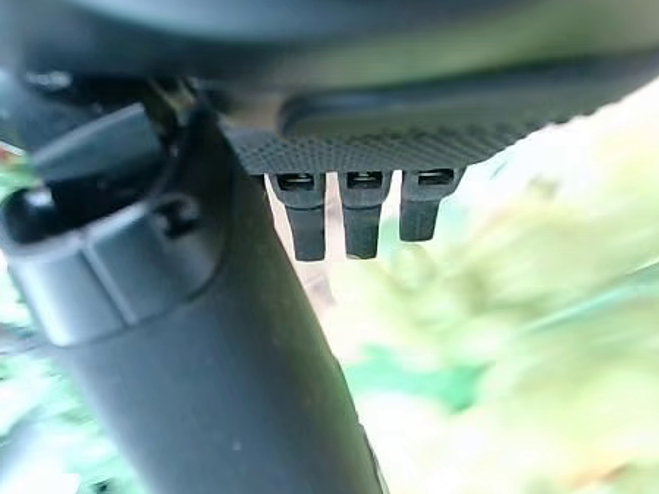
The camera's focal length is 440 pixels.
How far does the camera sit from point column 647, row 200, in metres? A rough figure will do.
The distance between the lens and point column 647, row 200 is 0.21 meters.

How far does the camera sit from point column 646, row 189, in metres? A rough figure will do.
The distance between the lens and point column 646, row 189 is 0.21 meters.

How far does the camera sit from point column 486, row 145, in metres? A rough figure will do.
The distance between the lens and point column 486, row 145 is 0.08 meters.

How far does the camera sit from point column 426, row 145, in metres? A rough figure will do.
The distance between the lens and point column 426, row 145 is 0.08 meters.

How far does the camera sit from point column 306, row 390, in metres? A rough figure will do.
The distance between the lens and point column 306, row 390 is 0.07 meters.

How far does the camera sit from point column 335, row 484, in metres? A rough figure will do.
The distance between the lens and point column 335, row 484 is 0.08 meters.

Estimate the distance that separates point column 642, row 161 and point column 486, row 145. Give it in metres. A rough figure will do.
Going straight from point column 642, row 161 to point column 486, row 145 covers 0.18 meters.

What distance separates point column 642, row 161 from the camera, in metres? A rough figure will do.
The range from the camera to point column 642, row 161 is 0.21 meters.

